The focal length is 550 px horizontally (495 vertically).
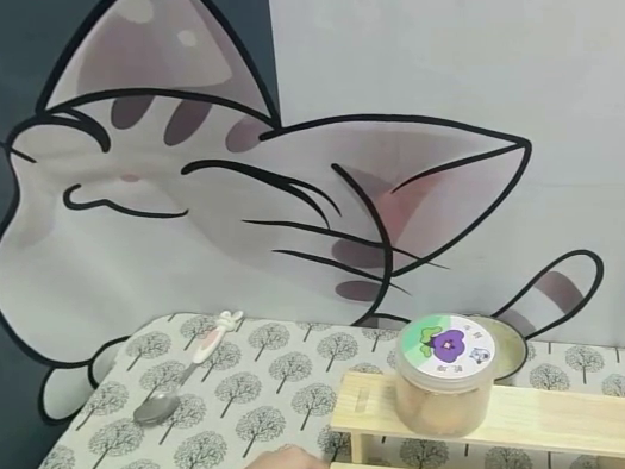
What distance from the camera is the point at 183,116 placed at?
61.0cm

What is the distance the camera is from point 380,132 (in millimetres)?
559

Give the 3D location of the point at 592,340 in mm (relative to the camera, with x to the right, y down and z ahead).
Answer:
(361, 153, 658)

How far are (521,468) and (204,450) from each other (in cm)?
32.5

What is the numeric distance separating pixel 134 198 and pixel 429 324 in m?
0.377

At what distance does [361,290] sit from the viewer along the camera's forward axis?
27.42 inches

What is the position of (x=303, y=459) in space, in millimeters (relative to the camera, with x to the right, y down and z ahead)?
(-7, 205, 458)

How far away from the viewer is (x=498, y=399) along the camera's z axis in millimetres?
471

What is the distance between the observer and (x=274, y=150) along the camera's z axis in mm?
604

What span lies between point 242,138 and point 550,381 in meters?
0.466

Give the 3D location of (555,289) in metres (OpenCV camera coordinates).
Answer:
(0.293, 0.073, 0.630)

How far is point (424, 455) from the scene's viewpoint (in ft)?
1.826

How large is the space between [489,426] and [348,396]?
0.131 metres

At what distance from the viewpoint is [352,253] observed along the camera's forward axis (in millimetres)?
664

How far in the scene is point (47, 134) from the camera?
0.612 meters

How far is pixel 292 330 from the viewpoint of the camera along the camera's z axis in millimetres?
742
